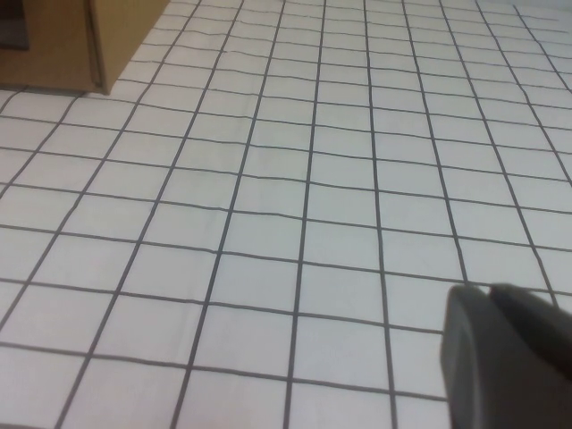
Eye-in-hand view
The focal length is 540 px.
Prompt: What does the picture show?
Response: The picture shows a white surface with a grid of dark lines, a brown box-like object at the top left and a dark grey object at the lower right.

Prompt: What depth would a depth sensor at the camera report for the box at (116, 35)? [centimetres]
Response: Approx. 45.3 cm.

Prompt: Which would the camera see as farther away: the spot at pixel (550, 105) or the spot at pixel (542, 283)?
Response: The spot at pixel (550, 105).

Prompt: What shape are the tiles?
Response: The tiles are square.

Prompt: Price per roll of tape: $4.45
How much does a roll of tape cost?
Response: A roll of tape costs $4.45.

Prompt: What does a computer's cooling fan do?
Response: It moves air to keep the computer's parts from overheating.

